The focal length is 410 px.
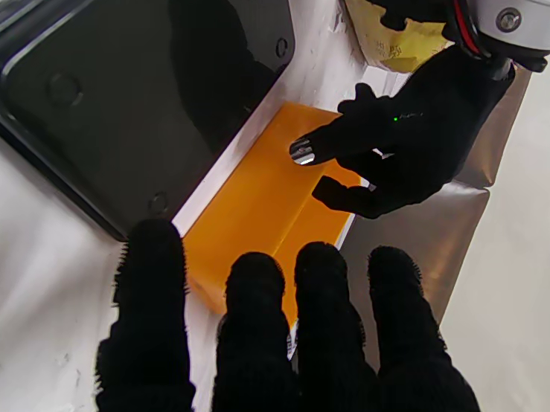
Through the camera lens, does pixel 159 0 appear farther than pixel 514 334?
No

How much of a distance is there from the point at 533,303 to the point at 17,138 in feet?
2.006

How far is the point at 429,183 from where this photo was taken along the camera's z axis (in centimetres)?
26.6

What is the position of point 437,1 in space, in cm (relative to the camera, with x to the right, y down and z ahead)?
(9.1, -11.4, 21.4)

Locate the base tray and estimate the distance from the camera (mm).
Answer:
[140, 82], 167 mm

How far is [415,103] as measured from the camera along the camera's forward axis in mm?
239

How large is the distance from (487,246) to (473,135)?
1.325ft

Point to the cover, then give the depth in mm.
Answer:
[260,208], 266 mm

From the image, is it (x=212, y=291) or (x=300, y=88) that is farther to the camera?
(x=300, y=88)

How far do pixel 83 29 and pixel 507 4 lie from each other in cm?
18.3

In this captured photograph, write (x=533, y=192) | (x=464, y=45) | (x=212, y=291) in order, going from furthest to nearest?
(x=533, y=192)
(x=212, y=291)
(x=464, y=45)

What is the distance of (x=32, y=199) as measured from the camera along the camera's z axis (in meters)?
0.170

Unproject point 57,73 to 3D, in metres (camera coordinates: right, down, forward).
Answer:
(-0.068, -0.042, 0.139)

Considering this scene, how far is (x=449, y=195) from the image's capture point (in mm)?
639

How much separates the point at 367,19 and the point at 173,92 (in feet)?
0.782

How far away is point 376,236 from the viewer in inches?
25.40

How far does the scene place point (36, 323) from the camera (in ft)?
0.628

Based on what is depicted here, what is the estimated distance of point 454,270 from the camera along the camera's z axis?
582mm

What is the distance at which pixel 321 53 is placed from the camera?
34.9 cm
